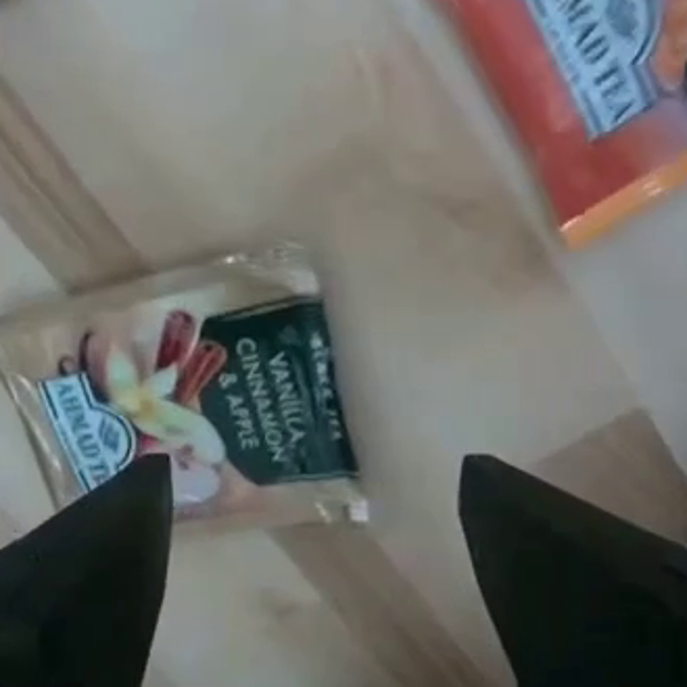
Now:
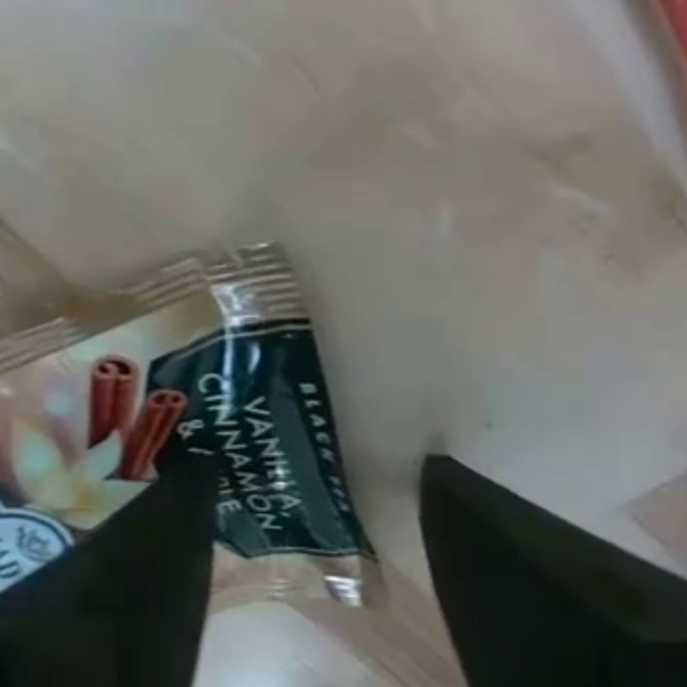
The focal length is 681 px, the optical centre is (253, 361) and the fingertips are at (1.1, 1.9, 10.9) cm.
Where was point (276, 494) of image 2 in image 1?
[286, 429]
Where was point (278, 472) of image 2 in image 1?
[290, 411]
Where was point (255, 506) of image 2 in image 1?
[270, 441]
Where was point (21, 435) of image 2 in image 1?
[115, 353]
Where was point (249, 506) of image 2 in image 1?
[265, 441]
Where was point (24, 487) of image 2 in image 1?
[109, 390]
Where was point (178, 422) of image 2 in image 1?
[219, 372]
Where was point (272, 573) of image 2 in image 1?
[275, 500]
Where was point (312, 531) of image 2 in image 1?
[311, 461]
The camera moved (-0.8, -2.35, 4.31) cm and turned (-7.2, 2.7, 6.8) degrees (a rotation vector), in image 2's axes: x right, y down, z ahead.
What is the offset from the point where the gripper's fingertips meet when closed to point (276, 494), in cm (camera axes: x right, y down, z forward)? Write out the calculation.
In image 1: (286, 429)
Lens distortion: small
With the camera's turn undone = (286, 429) rotated by (7.2, -2.7, -6.8) degrees = (257, 341)
Disparity in y = 341 - 494 = -153 px
Pixels from centre = 341 - 361 = -20 px
Depth = (focal length * move down - pixels from centre * move ahead) / disparity = (681 * (-2.35) - (-20) * 4.31) / (-153) = (-1600.35 - (-86.2)) / (-153) = -1514.15 / (-153) = 9.9 cm
Right of the camera = (x - centre x) * depth / focal length = (276 - 253) * 9.9 / 681 = 0.3 cm
Down from the camera = (y - centre y) * depth / focal length = (494 - 361) * 9.9 / 681 = 1.9 cm
Offset = (right, down, depth) - fingertips = (0.3, 1.9, 9.9) - (1.1, 1.9, 10.9) = (-0.8, 0.0, -1.0) cm
Between the fingers? yes
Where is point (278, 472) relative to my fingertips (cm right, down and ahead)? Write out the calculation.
In image 1: (290, 411)
Lens distortion: small
With the camera's turn undone = (290, 411) rotated by (7.2, -2.7, -6.8) degrees = (258, 323)
Disparity in y = 323 - 472 = -149 px
Pixels from centre = 323 - 361 = -38 px
Depth = (focal length * move down - pixels from centre * move ahead) / disparity = (681 * (-2.35) - (-38) * 4.31) / (-149) = (-1600.35 - (-163.78)) / (-149) = -1436.57 / (-149) = 9.6 cm
Right of the camera = (x - centre x) * depth / focal length = (278 - 253) * 9.6 / 681 = 0.4 cm
Down from the camera = (y - centre y) * depth / focal length = (472 - 361) * 9.6 / 681 = 1.6 cm
Offset = (right, down, depth) - fingertips = (0.4, 1.6, 9.6) - (1.1, 1.9, 10.9) = (-0.7, -0.3, -1.3) cm
Between the fingers? yes
